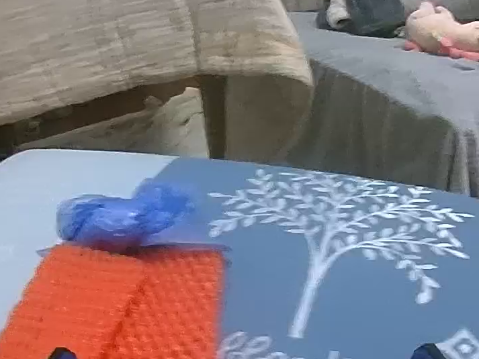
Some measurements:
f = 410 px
[request] Is it true that the crumpled blue plastic bag at 123,214 is anywhere but the right half of the image?
[reply] Yes
[request] If the crumpled blue plastic bag at 123,214 were pushed directly toward the centre of the photo, which way would it move in the image, left or right?
[reply] Right
